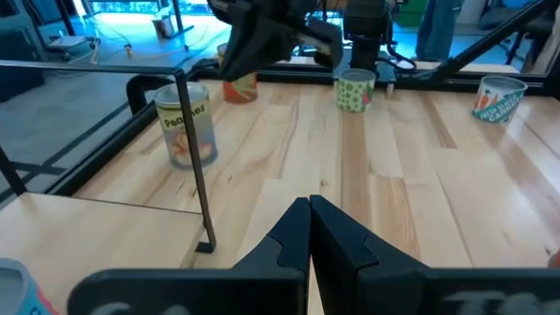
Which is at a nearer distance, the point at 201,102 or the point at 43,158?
the point at 201,102

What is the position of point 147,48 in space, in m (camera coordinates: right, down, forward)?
(-1.561, -1.290, 3.540)

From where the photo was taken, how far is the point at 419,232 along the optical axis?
1.027 feet

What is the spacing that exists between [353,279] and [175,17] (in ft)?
13.91

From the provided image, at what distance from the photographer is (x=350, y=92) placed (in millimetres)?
520

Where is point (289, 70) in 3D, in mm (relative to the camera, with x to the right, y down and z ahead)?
(22, -194, 677)

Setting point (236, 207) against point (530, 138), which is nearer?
point (236, 207)

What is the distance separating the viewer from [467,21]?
360.5 centimetres

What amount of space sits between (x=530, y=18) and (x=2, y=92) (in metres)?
3.50

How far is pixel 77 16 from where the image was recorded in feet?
12.16

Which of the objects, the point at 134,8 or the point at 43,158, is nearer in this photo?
the point at 43,158

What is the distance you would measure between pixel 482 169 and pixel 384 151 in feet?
0.41

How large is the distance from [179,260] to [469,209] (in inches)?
12.20

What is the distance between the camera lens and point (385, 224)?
0.32 m

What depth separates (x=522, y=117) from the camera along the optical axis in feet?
1.68

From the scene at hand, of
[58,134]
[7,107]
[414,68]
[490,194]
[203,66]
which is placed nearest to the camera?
[490,194]

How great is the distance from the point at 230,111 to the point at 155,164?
7.00 inches

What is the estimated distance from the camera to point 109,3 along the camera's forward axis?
3.86m

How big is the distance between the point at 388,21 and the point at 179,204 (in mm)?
497

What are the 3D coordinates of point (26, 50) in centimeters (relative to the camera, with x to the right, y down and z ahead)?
(-229.0, -97.0, 269.2)

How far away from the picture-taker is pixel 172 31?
365.3 cm

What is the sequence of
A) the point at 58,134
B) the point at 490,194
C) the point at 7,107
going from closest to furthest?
1. the point at 490,194
2. the point at 58,134
3. the point at 7,107

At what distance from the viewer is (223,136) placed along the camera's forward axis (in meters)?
0.47
